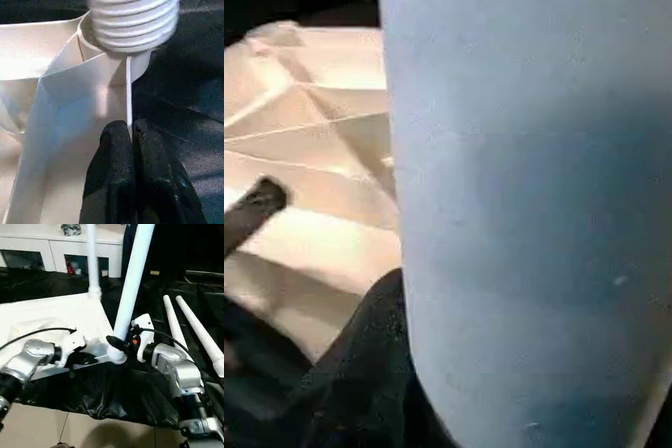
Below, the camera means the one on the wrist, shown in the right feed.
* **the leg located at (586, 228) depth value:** 4.9cm.
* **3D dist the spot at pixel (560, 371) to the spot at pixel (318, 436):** 3.0cm.
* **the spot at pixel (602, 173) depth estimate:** 4.6cm.
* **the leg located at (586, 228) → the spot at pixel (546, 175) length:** 0.7cm.
